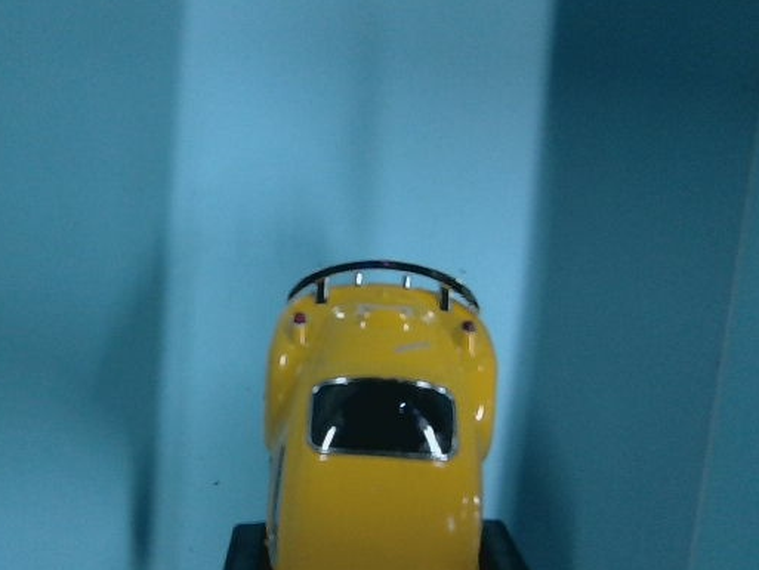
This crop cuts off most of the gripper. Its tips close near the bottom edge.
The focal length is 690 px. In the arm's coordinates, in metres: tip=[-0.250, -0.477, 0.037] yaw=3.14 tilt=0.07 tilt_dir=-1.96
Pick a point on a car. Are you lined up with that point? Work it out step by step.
Car: pixel (382, 369)
Going straight down, the gripper lands at: (366, 563)
Error right in the picture ~ 0.002 m
Error up in the picture ~ 0.049 m
Picture right, in the arm's axes = (cos(yaw), sin(yaw)) = (cos(3.14), sin(3.14)) = (-1.000, 0.002)
Picture up, in the arm's axes = (-sin(yaw), cos(yaw)) = (-0.002, -1.000)
Move = error right * picture right + error up * picture up = 0.002 * (-1.000, 0.002) + 0.049 * (-0.002, -1.000) = (-0.002, -0.049) m
Target = tip + move = (-0.250, -0.477) + (-0.002, -0.049) = (-0.252, -0.526) m
Distance to move = sqrt((-0.002)**2 + (-0.049)**2) = 0.049 m
Lined up (within 0.02 m)? 0.049 >= 0.02, so no
